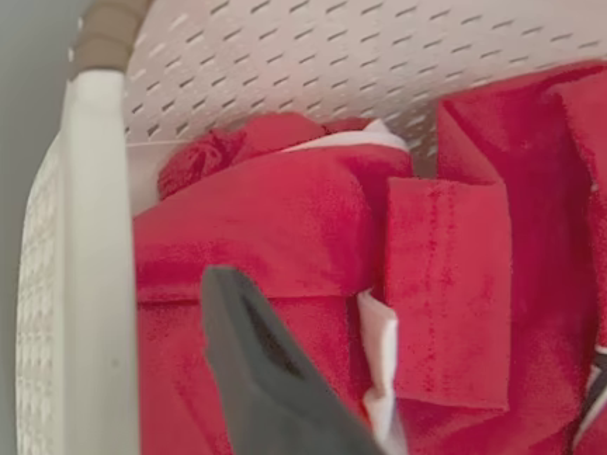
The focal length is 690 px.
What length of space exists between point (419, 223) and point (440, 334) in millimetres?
36

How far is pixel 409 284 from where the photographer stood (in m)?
0.242

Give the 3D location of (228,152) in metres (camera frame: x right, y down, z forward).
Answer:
(-0.029, -0.029, 0.270)

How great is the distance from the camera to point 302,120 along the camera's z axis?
0.274m

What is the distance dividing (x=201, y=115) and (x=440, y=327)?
110 mm

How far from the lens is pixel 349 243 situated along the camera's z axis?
9.69 inches

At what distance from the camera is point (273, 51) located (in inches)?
9.10

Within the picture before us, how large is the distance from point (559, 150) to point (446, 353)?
0.276 ft

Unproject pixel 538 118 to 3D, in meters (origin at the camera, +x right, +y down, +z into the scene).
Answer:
(0.076, -0.037, 0.271)

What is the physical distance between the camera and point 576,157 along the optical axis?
27.5 cm

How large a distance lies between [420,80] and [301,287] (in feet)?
0.283

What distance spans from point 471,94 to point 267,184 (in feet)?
0.267

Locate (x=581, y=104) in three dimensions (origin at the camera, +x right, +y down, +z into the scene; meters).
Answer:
(0.086, -0.040, 0.262)

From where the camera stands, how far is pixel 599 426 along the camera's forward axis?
0.273 metres

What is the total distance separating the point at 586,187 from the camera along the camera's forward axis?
0.904 ft

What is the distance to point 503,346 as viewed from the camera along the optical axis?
0.807ft

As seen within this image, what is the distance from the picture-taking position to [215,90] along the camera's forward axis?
0.816 ft
